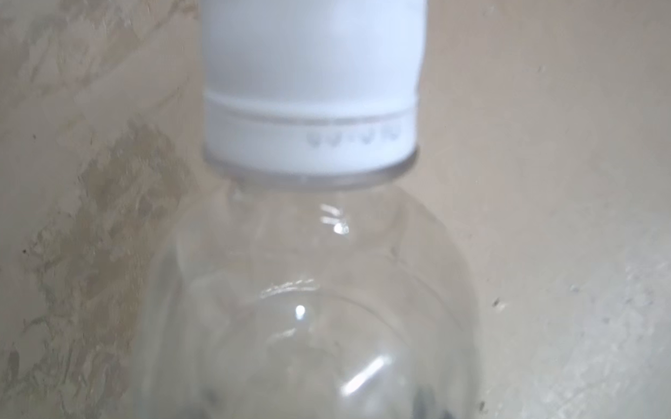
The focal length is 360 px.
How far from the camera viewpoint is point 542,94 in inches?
9.34

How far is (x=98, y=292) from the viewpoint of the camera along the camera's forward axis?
251 millimetres

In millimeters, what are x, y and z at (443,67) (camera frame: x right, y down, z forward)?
(72, -91, 248)

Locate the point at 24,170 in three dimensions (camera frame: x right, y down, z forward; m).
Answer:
(-0.253, -0.029, 0.277)

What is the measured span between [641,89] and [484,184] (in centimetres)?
10.7

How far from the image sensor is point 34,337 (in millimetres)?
251

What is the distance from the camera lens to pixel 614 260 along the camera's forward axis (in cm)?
21.6

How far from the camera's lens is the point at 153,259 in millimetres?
250

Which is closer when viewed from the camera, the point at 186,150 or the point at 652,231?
the point at 652,231

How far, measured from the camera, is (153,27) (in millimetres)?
286

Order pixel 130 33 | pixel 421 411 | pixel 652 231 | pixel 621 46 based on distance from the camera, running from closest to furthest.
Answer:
pixel 421 411, pixel 652 231, pixel 621 46, pixel 130 33

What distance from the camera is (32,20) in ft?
1.00

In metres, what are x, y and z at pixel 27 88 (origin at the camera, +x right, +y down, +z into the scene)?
(-0.266, -0.097, 0.292)

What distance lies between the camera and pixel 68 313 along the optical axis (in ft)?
0.82

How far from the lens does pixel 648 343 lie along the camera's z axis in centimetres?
20.7

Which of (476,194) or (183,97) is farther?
(183,97)

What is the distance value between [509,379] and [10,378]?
33.1cm

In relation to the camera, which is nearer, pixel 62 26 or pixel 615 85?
pixel 615 85

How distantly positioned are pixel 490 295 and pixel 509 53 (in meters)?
0.15

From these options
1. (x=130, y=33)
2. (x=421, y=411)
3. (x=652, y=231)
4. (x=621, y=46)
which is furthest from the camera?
(x=130, y=33)

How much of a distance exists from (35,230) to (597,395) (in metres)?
0.38

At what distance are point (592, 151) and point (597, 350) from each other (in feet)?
0.35

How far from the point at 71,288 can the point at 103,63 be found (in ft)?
0.56
